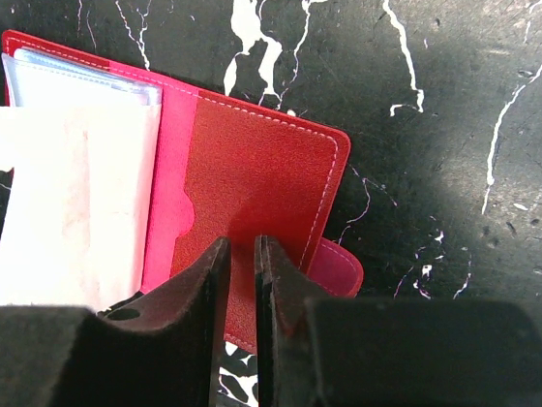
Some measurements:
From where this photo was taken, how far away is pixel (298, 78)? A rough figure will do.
0.13 m
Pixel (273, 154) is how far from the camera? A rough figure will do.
0.14 m
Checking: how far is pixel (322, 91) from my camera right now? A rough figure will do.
0.13 m
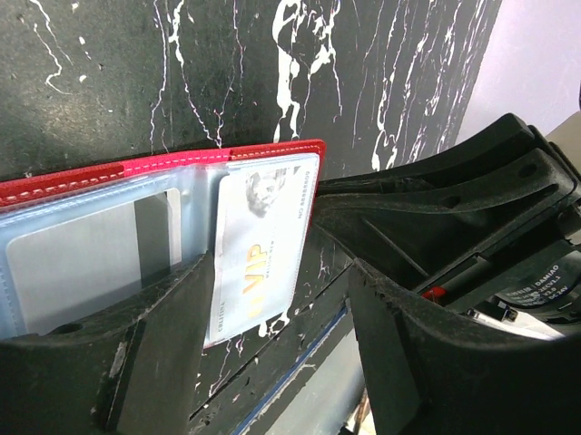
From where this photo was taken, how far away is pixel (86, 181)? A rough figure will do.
0.10 m
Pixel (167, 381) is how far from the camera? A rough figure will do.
0.09 m
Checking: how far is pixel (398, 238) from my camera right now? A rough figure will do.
0.19 m
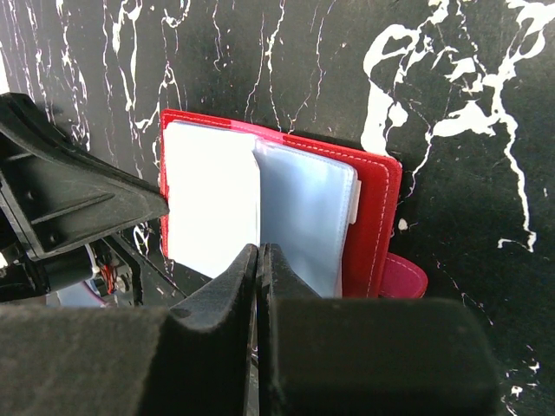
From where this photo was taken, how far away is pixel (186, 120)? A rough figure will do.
0.21 m
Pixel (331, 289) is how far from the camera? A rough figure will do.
0.16 m
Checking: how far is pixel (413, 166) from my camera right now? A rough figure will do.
0.13 m
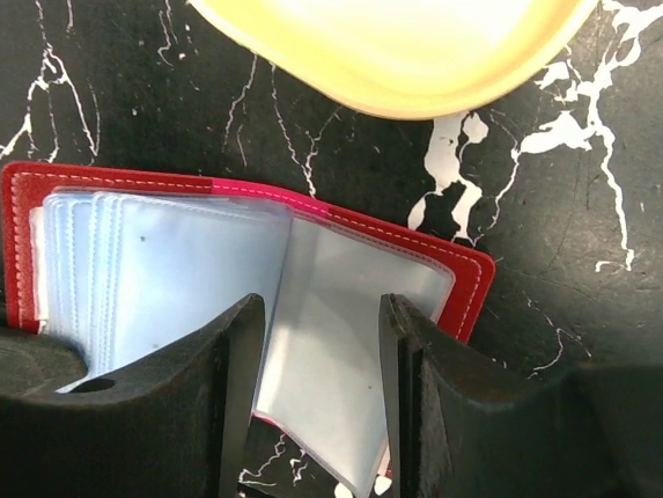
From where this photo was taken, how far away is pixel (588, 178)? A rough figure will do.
0.13 m
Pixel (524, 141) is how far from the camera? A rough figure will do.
0.13 m
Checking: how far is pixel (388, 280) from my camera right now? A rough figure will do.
0.16 m
